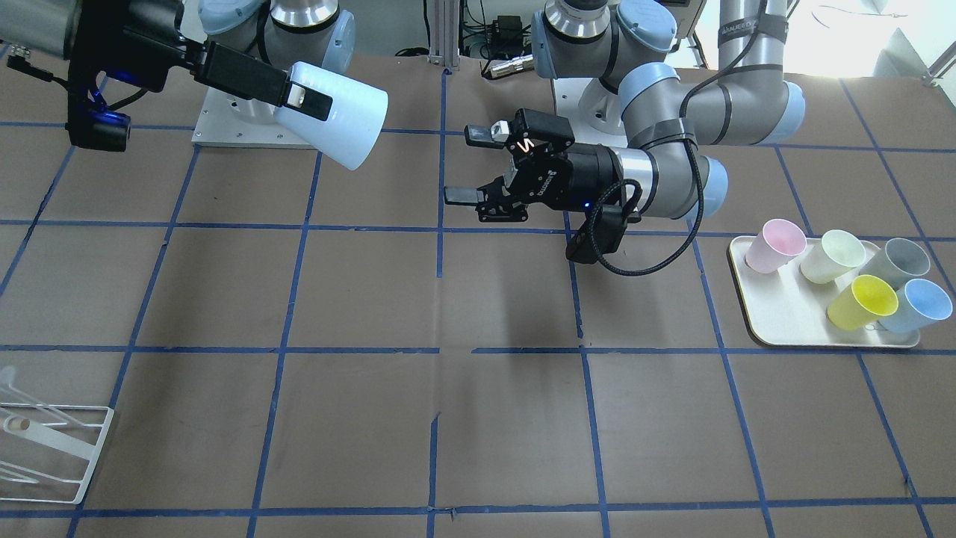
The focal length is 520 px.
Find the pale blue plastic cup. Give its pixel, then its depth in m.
(355, 127), 0.477 m
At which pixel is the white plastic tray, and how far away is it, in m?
(783, 308), 0.917 m
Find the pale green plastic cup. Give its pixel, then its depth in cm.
(837, 252), 93.2 cm
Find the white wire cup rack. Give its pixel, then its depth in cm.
(48, 454), 73.9 cm
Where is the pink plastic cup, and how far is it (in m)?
(779, 240), 0.939 m
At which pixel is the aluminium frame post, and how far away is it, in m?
(444, 15), 1.091 m
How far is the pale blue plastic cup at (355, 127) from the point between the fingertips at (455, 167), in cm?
11.2
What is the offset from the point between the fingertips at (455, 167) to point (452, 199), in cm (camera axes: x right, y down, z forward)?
-0.4, 2.9, 3.4
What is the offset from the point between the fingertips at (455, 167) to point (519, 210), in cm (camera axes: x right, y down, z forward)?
7.2, 3.6, 7.2
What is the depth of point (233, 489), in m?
0.736
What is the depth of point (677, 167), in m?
0.584
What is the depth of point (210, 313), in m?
0.866
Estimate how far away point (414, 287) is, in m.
0.908
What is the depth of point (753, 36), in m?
0.617
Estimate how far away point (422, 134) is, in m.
1.084
